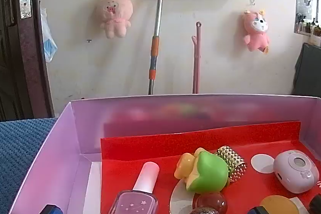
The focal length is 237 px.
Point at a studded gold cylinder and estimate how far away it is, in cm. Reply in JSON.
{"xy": [232, 162], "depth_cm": 21.9}
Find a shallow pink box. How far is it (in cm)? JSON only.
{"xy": [79, 135], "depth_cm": 25.5}
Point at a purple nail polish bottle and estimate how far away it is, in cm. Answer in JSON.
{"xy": [135, 212], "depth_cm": 17.5}
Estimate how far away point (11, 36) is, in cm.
53.6
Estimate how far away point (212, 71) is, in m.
1.262
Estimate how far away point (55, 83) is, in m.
1.218
